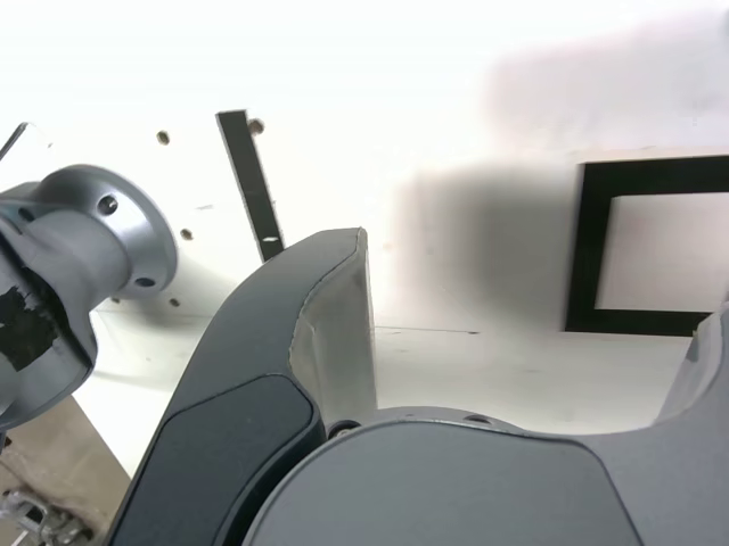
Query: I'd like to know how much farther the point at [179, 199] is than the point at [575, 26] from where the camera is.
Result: 0.103m
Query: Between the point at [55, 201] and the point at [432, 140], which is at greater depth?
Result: the point at [55, 201]
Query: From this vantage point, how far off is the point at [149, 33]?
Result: 0.233m
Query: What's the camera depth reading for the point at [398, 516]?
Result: 0.051m
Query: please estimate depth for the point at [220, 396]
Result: 0.072m
